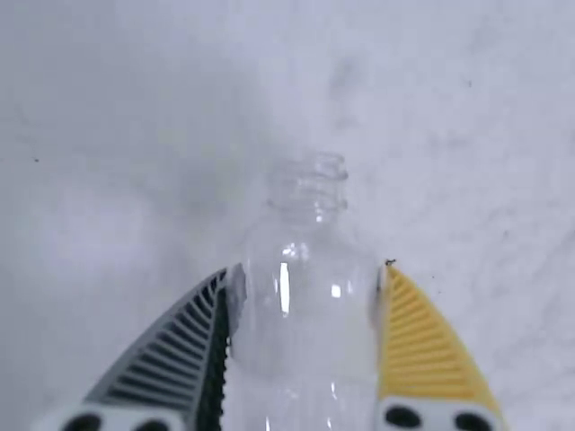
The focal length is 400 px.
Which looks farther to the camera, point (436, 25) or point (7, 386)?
point (7, 386)

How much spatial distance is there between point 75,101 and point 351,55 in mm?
90

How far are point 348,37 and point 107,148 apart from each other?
0.086 metres

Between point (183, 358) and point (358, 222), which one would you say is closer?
point (183, 358)

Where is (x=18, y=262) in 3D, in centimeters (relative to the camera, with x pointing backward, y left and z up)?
(-14.9, 9.8, -1.6)

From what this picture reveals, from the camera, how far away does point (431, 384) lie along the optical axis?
0.270 feet

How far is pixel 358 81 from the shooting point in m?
0.129

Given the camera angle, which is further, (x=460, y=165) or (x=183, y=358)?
(x=460, y=165)

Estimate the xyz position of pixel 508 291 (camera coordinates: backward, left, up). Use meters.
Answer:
(-0.150, -0.081, -0.027)

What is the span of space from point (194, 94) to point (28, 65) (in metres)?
0.053

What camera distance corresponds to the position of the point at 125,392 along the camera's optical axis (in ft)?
0.253

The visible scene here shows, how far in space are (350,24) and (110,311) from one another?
0.431ft

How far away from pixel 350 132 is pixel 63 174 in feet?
0.323

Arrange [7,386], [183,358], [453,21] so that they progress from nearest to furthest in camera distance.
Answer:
[183,358] → [453,21] → [7,386]

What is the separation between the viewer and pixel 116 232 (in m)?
0.145

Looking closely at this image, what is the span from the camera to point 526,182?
138 millimetres

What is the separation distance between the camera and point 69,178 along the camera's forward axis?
0.139 meters

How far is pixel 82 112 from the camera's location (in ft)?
0.437

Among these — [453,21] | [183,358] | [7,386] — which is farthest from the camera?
[7,386]

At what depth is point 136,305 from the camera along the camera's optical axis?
0.502 ft

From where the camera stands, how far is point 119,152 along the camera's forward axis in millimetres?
137

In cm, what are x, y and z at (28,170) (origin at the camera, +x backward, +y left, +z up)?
(-13.9, 8.8, 1.6)
